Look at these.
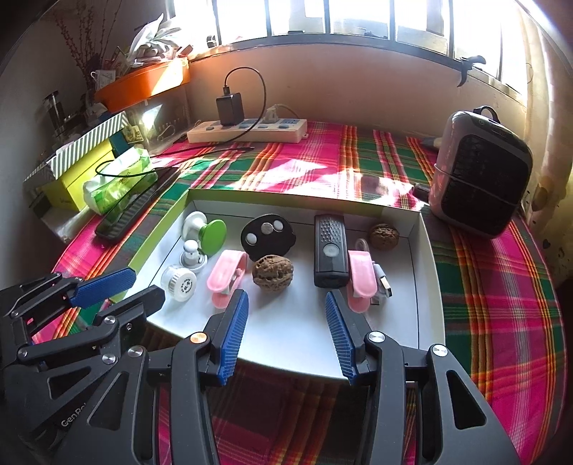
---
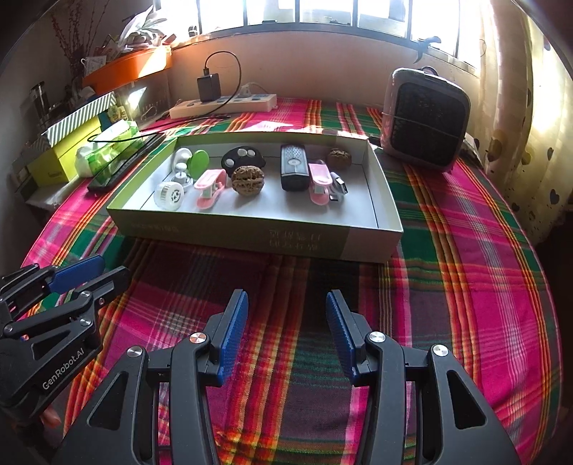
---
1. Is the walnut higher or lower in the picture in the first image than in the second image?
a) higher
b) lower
b
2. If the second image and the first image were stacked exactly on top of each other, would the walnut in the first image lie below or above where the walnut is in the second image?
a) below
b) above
a
